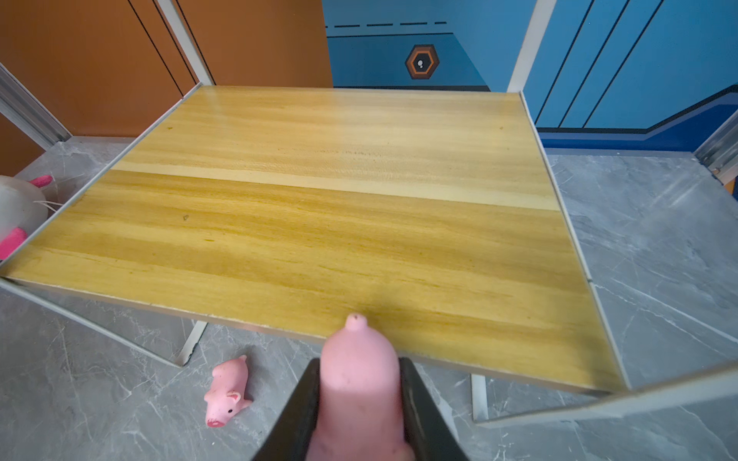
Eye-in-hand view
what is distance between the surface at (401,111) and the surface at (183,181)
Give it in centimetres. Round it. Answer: 16 cm
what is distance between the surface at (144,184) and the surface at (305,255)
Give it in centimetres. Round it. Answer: 13 cm
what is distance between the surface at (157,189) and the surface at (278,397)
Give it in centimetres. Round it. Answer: 19 cm
